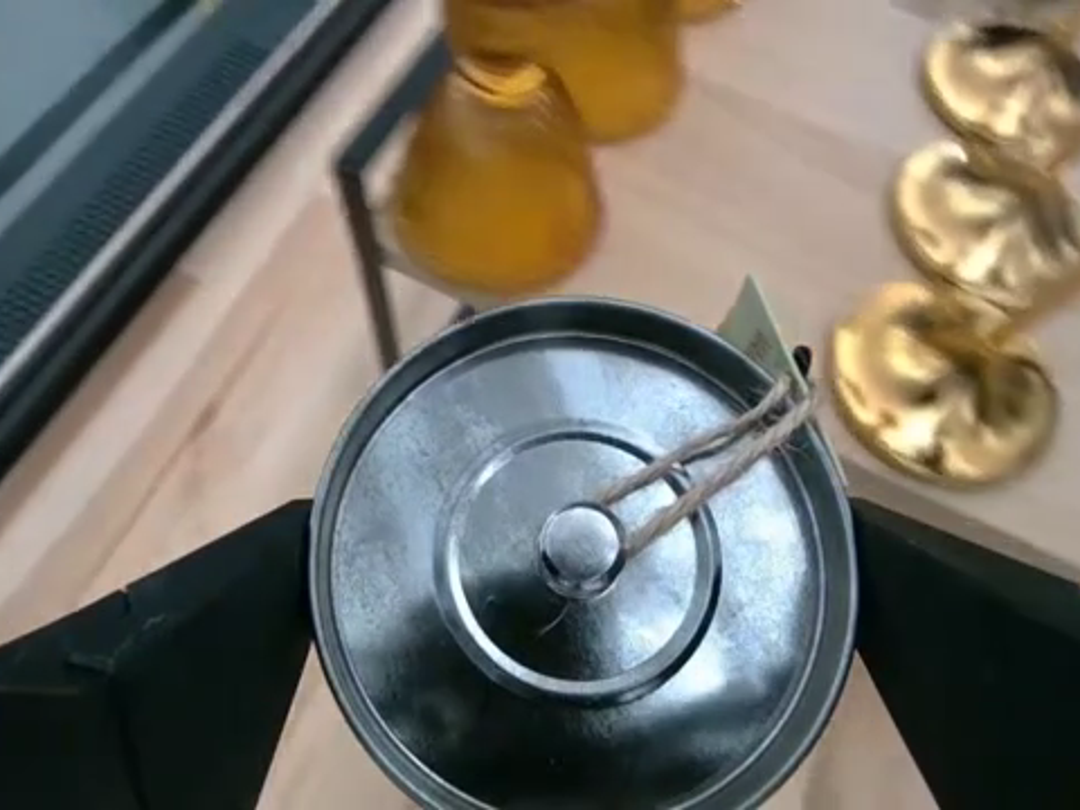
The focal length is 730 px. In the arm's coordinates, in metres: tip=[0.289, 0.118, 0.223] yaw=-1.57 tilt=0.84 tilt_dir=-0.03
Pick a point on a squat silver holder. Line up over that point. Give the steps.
Squat silver holder: pixel (579, 552)
Where the gripper would land: (584, 538)
Offset right in the image: about -0.002 m
Offset up in the image: about -0.006 m
Image right, in the arm's axes = (cos(yaw), sin(yaw)) = (cos(-1.57), sin(-1.57)) = (0.001, -1.000)
Image up, in the arm's axes = (-sin(yaw), cos(yaw)) = (1.000, 0.001)
Move = offset right * image right + offset up * image up = -0.002 * (0.001, -1.000) + (-0.006) * (1.000, 0.001) = (-0.006, 0.002) m
Target = tip + move = (0.289, 0.118) + (-0.006, 0.002) = (0.283, 0.120) m
Distance to move = sqrt((-0.006)^2 + 0.002^2) = 0.006 m
Already lined up (within 0.02 m)? 0.006 < 0.02, so yes
